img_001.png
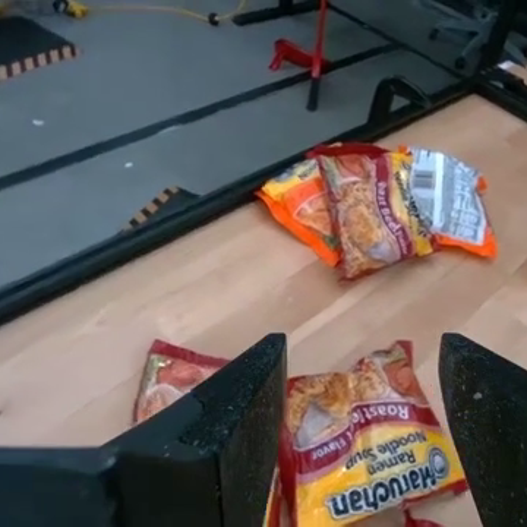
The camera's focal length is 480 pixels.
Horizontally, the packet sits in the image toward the right.
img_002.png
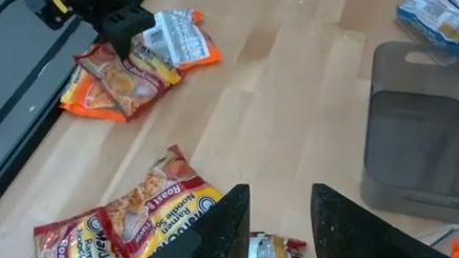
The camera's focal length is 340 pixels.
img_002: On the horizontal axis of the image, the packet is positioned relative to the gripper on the left.
